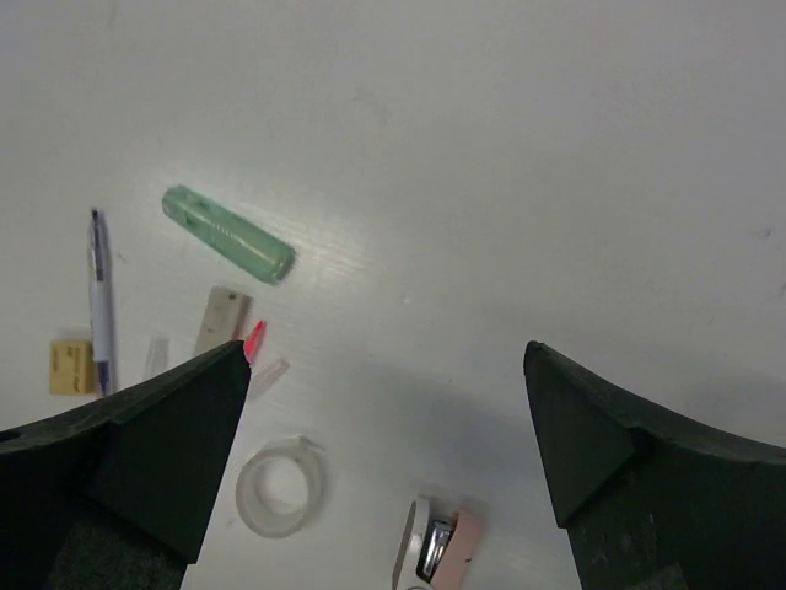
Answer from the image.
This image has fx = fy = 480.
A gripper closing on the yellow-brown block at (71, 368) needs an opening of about 2.5 centimetres.
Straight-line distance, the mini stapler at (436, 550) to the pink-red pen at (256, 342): 16.4 centimetres.
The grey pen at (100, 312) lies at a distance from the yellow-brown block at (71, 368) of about 3.6 centimetres.
